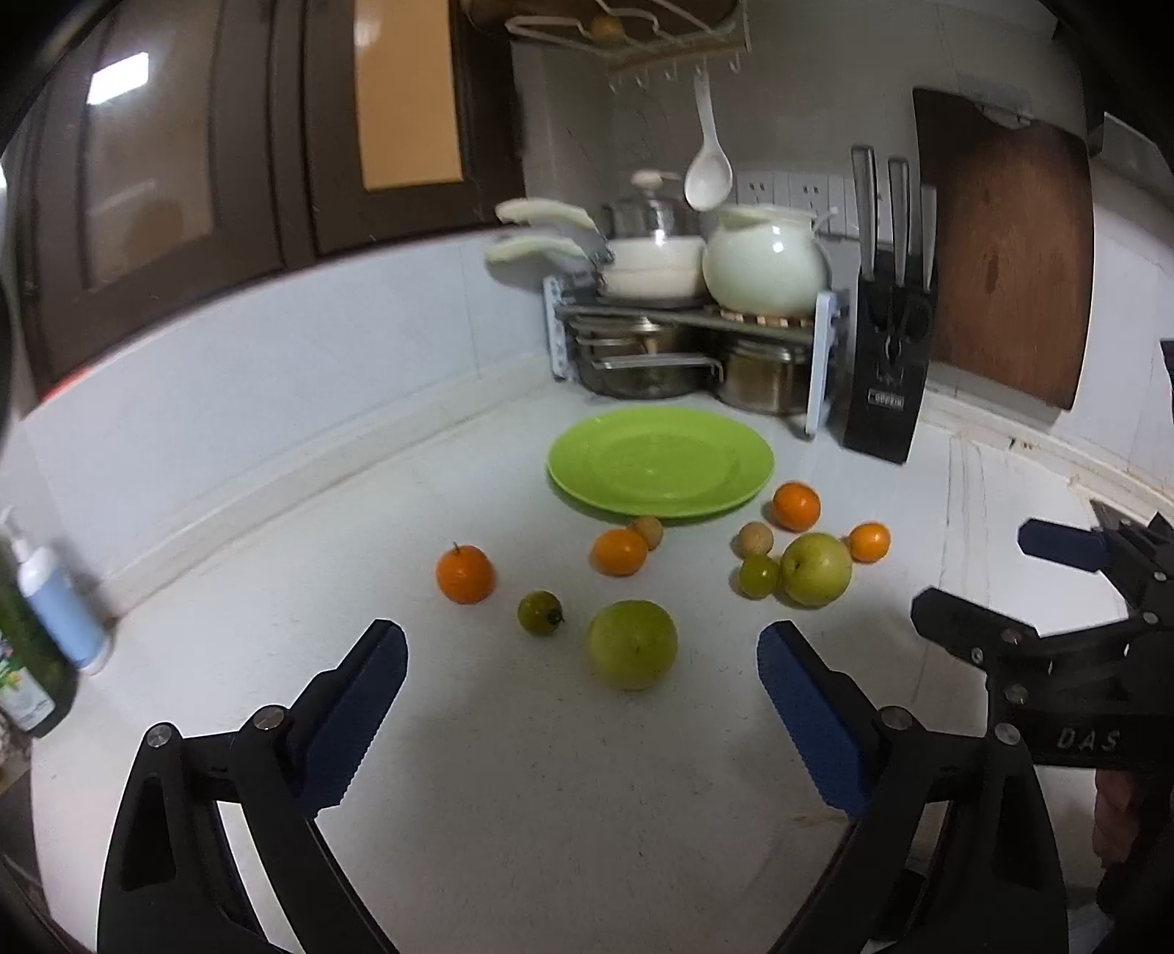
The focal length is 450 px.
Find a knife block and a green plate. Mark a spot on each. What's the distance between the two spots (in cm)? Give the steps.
Knife block: at (894, 319), depth: about 33.9 cm
Green plate: at (637, 461), depth: about 45.2 cm
Difference across the image: about 28.6 cm
Depth difference = 45.2 - 33.9 = 11.3 cm
Straight-line distance = sqrt(difference across the image^2 + depth difference^2) = sqrt(28.6^2 + 11.3^2) = 30.8 cm
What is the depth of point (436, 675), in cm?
25.6
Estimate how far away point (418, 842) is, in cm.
16.4
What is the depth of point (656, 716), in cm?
22.3
